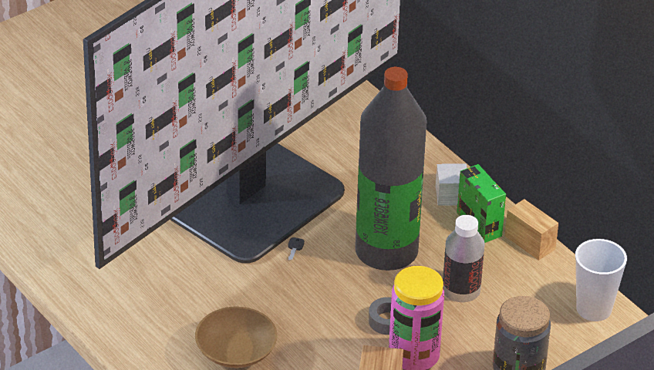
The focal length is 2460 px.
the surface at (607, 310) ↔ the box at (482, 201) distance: 0.8 ft
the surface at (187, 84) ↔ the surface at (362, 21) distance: 1.2 ft
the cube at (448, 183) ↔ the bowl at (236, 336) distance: 1.3 ft
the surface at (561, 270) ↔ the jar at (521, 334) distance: 0.8 ft
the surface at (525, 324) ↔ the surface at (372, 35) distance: 1.8 ft
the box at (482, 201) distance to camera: 11.1 ft
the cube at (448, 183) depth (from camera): 11.3 ft
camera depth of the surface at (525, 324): 10.4 ft
